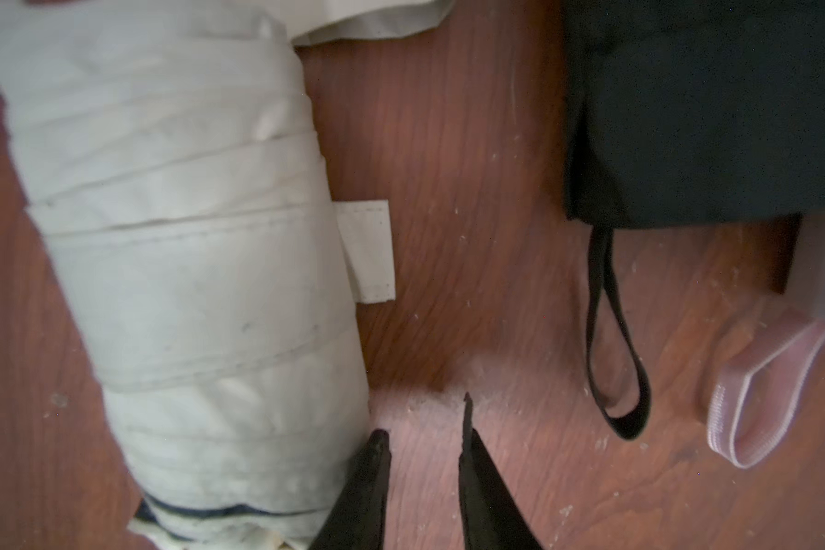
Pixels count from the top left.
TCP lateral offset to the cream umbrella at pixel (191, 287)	5 cm left.
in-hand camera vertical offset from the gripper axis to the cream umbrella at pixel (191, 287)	6 cm up.
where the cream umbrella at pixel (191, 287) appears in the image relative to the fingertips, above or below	Above.
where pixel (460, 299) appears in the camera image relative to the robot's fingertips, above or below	Above.
